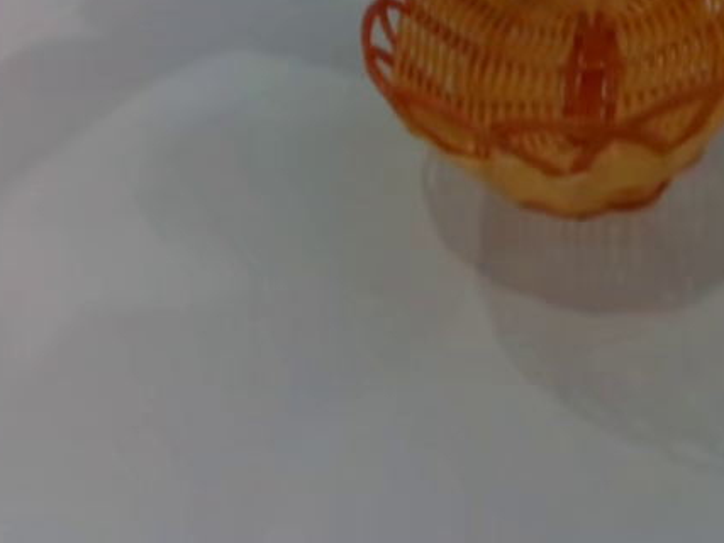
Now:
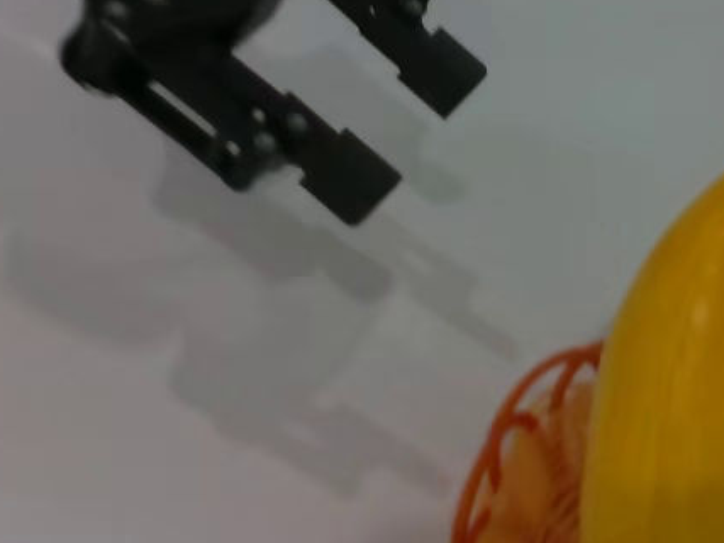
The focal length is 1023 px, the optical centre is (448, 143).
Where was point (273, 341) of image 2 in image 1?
[364, 99]
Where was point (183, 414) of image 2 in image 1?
[311, 140]
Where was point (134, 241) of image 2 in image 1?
[257, 74]
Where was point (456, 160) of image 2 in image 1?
out of view
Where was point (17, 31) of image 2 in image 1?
[152, 0]
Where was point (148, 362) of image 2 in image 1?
[281, 122]
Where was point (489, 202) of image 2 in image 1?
hidden
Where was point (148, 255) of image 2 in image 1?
[267, 78]
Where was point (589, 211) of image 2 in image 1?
out of view
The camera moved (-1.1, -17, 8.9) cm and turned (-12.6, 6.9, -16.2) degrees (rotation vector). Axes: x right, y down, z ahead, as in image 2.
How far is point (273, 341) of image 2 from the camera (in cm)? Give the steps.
Match in image 1: (364, 99)
Lens distortion: small
Without the rotation = (364, 99) rotated by (12.6, -6.9, 16.2) degrees = (283, -174)
Parallax in y = -174 - 341 = -515 px
Pixels from centre = -174 - 143 = -317 px
Depth = (focal length * move down - pixels from centre * move ahead) / parallax = (1023 * (-17) - (-317) * 8.9) / (-515) = (-17391 - (-2821.3)) / (-515) = -14569.7 / (-515) = 28.3 cm
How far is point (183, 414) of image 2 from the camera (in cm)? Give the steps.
Match in image 1: (311, 140)
Lens distortion: small
Without the rotation = (311, 140) rotated by (12.6, -6.9, 16.2) degrees = (218, -148)
Parallax in y = -148 - 414 = -562 px
Pixels from centre = -148 - 143 = -291 px
Depth = (focal length * move down - pixels from centre * move ahead) / parallax = (1023 * (-17) - (-291) * 8.9) / (-562) = (-17391 - (-2589.9)) / (-562) = -14801.1 / (-562) = 26.3 cm
